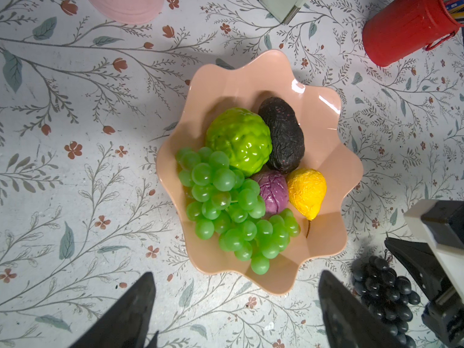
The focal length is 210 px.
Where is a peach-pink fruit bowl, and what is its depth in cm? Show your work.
Pixel: (222, 88)
Endpoints: (226, 69), (295, 276)
Span in pixels = sqrt((295 - 226)^2 + (276 - 69)^2) = 218 px
True span ≈ 23.6 cm
Depth = focal length * true span / span in pixels = 210 * 23.6 / 218 = 22.7 cm
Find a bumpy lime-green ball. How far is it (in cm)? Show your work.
Pixel: (238, 132)
Endpoints: (216, 118), (267, 159)
Span in pixels = sqrt((267 - 216)^2 + (159 - 118)^2) = 65 px
True span ≈ 6.9 cm
Depth = focal length * true span / span in pixels = 210 * 6.9 / 65 = 22.3 cm
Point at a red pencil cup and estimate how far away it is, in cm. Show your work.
Pixel: (416, 21)
Endpoints: (391, 2), (420, 48)
Span in pixels = sqrt((420 - 391)^2 + (48 - 2)^2) = 54 px
True span ≈ 8.6 cm
Depth = focal length * true span / span in pixels = 210 * 8.6 / 54 = 33.4 cm
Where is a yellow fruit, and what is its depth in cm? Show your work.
Pixel: (305, 180)
Endpoints: (304, 168), (312, 220)
Span in pixels = sqrt((312 - 304)^2 + (220 - 168)^2) = 53 px
True span ≈ 6.4 cm
Depth = focal length * true span / span in pixels = 210 * 6.4 / 53 = 25.4 cm
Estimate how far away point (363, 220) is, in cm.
35.8
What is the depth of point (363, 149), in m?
0.370
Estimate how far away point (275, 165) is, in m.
0.253
